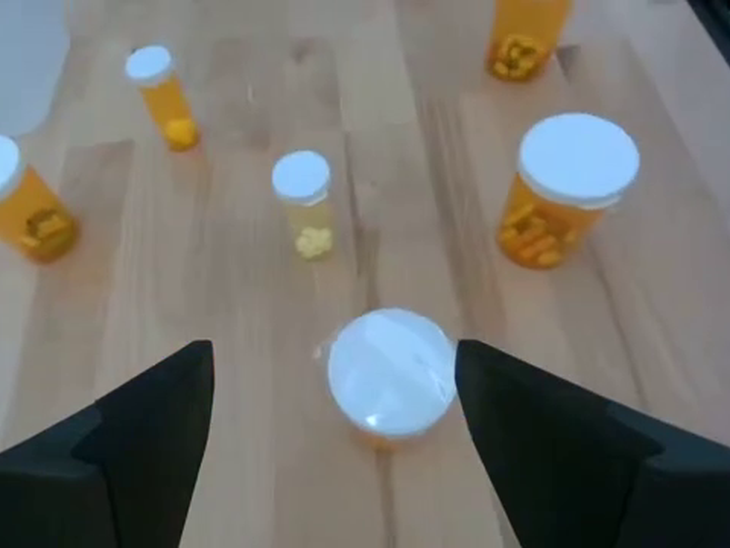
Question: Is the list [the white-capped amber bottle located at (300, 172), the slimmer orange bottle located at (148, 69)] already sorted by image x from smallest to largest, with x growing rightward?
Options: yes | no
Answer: no

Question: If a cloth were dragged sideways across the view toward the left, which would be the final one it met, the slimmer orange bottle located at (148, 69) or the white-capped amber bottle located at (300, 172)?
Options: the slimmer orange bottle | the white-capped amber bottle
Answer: the slimmer orange bottle

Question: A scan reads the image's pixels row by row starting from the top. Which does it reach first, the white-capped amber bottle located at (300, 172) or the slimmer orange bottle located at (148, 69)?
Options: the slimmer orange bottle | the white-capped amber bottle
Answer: the slimmer orange bottle

